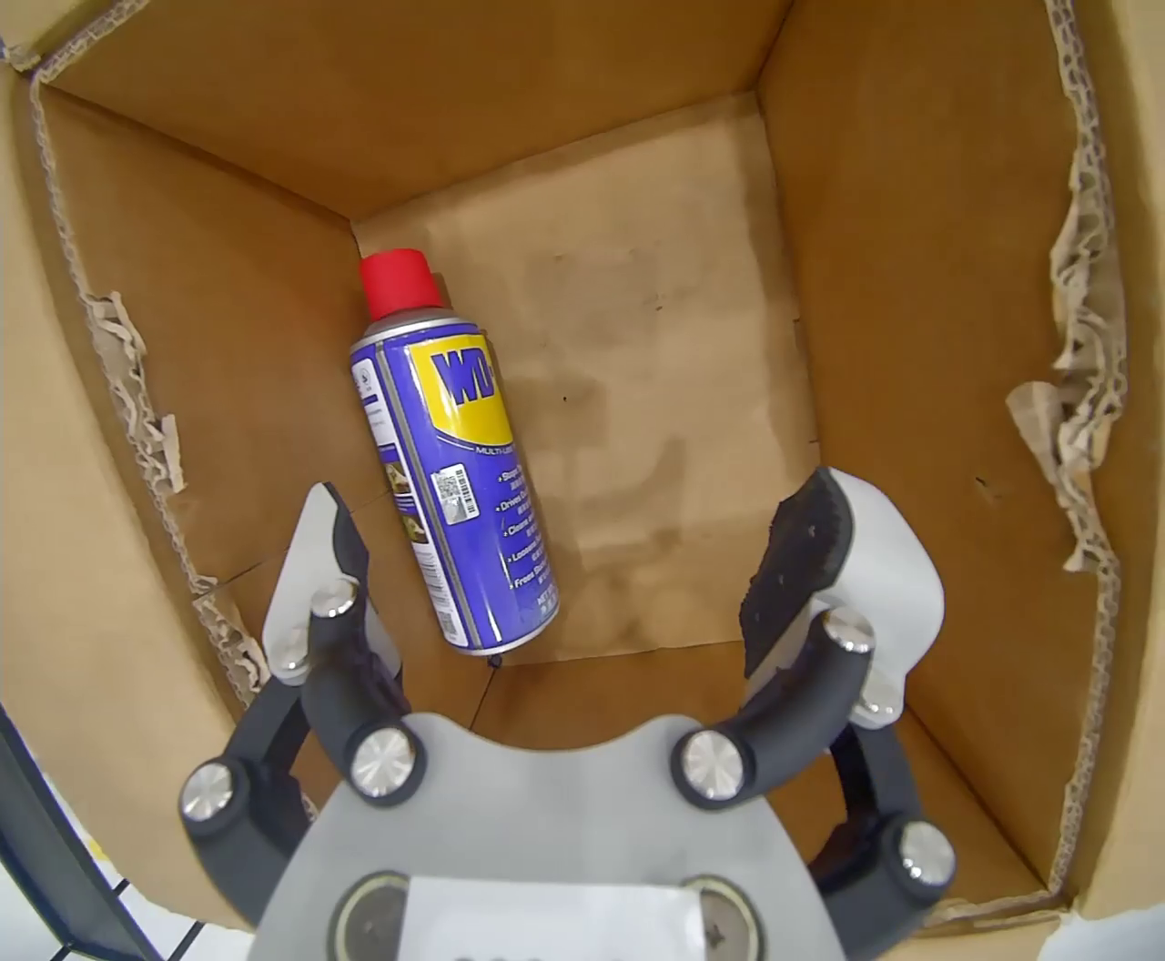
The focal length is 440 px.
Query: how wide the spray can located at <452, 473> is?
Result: That'd be about 6.0 centimeters.
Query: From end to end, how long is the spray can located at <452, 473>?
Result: That's around 19.7 centimeters.
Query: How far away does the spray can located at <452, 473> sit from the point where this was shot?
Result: Roughly 19.2 centimeters.
